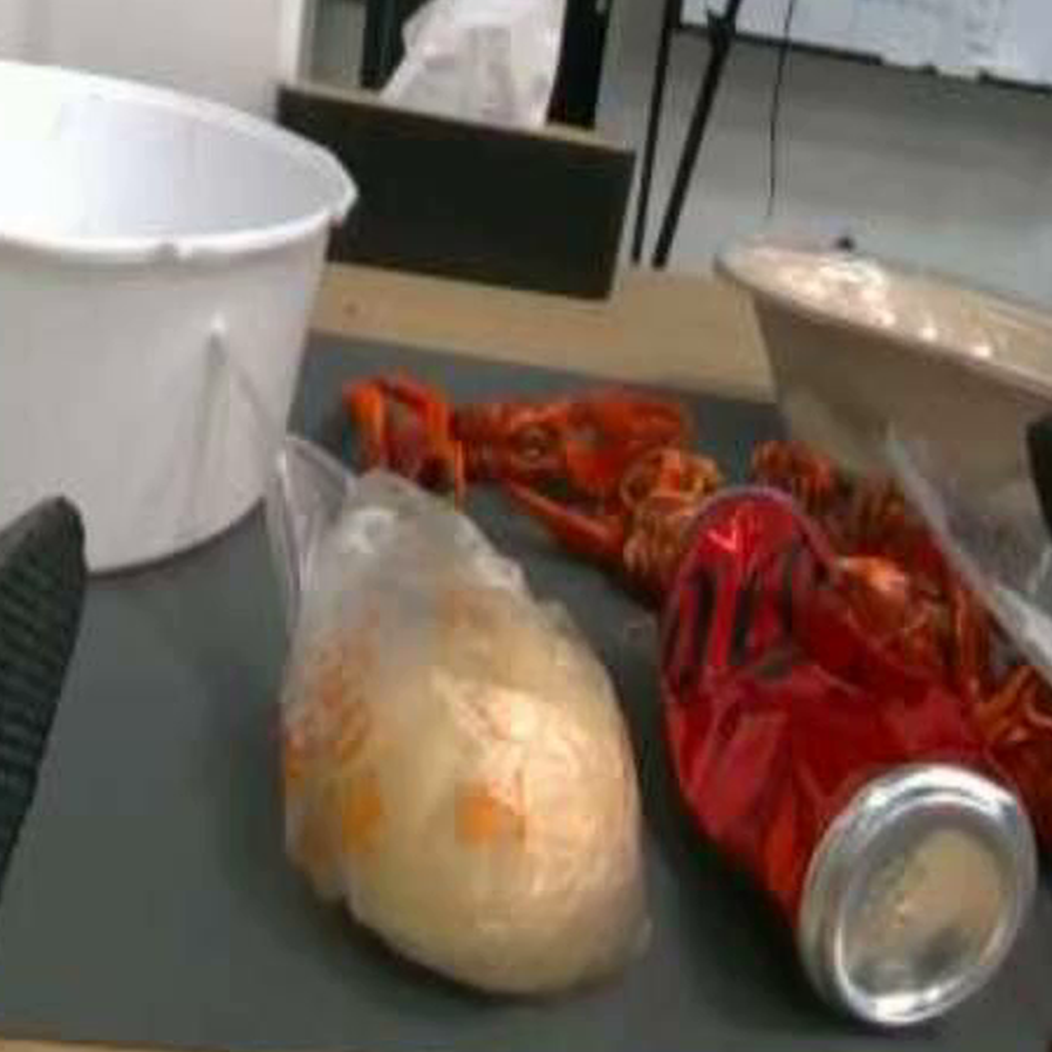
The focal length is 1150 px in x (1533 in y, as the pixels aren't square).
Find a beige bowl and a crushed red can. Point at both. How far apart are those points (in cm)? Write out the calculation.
Beige bowl: pixel (943, 364), depth ≈ 48.8 cm
Crushed red can: pixel (832, 767), depth ≈ 27.5 cm
Gap in the image plane ≈ 14.2 cm
Depth gap = 48.8 - 27.5 = 21.3 cm
Straight-line distance = sqrt(gap in the image plane^2 + depth gap^2) = sqrt(14.2^2 + 21.3^2) = 25.6 cm
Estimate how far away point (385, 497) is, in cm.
28.9
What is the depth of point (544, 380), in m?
0.597
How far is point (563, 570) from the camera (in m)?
0.427
